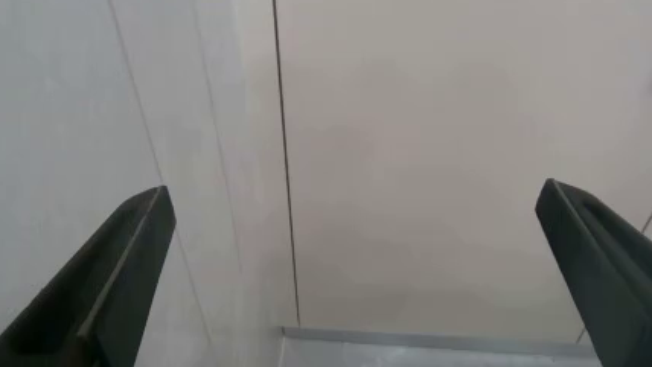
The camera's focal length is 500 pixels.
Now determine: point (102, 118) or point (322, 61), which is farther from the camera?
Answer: point (322, 61)
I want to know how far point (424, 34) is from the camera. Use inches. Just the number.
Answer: 16.7
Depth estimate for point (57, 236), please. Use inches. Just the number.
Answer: 7.1
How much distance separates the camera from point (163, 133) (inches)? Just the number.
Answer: 10.7
